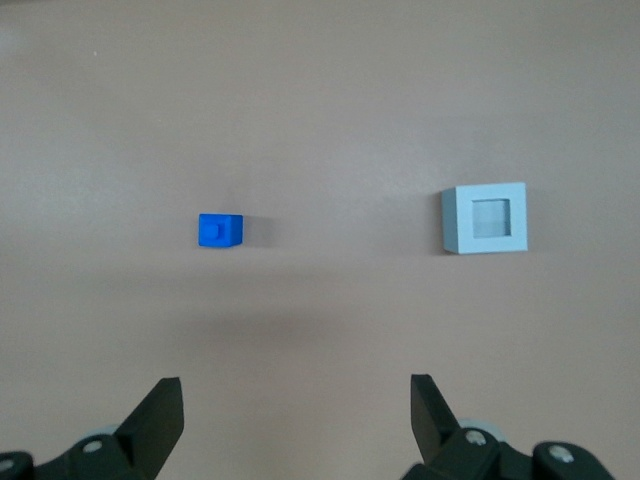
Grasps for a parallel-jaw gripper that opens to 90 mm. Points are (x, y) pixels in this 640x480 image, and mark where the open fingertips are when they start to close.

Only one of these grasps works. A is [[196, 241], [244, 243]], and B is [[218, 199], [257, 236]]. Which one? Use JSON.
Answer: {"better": "A", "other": "slips"}

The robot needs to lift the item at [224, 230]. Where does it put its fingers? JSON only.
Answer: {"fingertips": [[220, 258], [224, 202]]}

